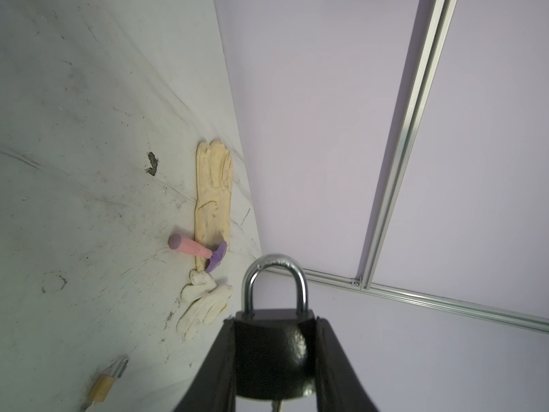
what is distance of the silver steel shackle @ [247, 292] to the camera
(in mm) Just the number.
100

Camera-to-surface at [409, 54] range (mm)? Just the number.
410

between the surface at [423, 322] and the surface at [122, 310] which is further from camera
surface at [423, 322]

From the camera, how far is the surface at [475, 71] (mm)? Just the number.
388

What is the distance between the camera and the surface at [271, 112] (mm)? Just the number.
549

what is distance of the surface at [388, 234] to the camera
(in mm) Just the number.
661

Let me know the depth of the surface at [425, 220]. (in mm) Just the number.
598

